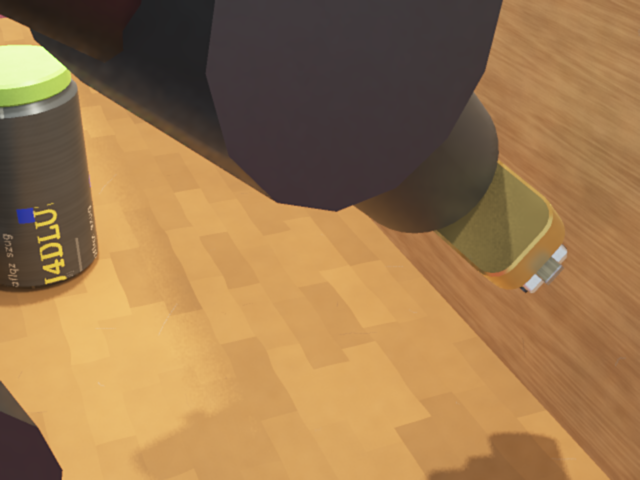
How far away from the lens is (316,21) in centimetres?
19.1

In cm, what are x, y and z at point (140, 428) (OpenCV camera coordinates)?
(-10.4, 10.9, 52.1)

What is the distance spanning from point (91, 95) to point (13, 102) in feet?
1.300

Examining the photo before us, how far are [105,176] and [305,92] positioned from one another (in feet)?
2.055

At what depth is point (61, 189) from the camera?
0.612 meters

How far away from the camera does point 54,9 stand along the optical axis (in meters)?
0.194

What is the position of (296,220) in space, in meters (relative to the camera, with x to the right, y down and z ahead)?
(-0.019, -0.016, 0.732)

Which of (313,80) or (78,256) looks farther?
(78,256)

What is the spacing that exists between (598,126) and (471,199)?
138 mm

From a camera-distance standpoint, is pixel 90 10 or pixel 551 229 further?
pixel 551 229

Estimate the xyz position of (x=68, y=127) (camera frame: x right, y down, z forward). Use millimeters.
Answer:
(-168, -75, 602)

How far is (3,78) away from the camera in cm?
57.4

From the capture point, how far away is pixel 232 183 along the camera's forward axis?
2.581 ft

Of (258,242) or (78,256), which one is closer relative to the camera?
(78,256)

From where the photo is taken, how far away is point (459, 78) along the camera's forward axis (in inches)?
9.04

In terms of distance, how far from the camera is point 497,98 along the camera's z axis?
0.525m

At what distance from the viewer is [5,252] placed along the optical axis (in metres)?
0.620

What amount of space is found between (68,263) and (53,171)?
0.073 metres

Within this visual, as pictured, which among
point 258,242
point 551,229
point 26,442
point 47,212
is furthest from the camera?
point 258,242

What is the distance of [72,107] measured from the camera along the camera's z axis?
1.976 ft

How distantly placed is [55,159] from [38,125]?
28mm

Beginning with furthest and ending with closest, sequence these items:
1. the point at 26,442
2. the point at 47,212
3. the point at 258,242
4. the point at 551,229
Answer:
the point at 258,242 → the point at 47,212 → the point at 551,229 → the point at 26,442

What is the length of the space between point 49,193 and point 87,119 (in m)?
0.313
